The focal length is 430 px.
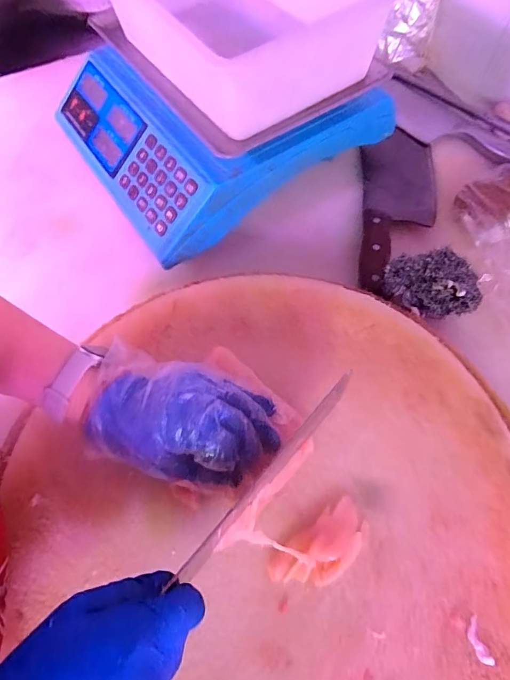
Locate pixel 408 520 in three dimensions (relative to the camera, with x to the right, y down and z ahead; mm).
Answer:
(119, 140, 330)

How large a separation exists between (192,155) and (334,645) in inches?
18.25

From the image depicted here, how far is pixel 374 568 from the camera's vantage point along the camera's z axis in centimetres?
31.6

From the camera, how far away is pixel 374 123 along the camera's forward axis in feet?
1.724

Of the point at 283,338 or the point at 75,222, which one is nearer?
the point at 283,338

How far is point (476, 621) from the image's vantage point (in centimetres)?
28.8

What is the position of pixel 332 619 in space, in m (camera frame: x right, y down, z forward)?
(0.054, 0.197, 0.301)

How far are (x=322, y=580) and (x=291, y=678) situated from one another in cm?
6.3

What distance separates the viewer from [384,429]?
0.366 m

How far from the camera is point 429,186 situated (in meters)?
0.556

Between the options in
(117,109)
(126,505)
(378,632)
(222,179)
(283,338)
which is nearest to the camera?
(378,632)

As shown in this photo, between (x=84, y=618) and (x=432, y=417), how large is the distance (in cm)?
29.0

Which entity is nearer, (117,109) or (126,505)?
(126,505)

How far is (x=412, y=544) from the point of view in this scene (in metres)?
0.322

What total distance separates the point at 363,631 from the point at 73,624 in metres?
0.194

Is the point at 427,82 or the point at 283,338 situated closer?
the point at 283,338

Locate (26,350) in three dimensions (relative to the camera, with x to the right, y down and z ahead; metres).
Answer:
(-0.167, 0.008, 0.311)

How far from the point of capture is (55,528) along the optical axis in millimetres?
343

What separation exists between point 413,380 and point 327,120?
0.307m

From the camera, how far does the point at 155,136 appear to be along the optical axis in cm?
49.9

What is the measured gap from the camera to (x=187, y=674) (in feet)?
0.956

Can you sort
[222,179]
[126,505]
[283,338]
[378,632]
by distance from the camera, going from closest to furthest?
[378,632] → [126,505] → [283,338] → [222,179]

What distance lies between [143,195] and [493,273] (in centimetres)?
41.0
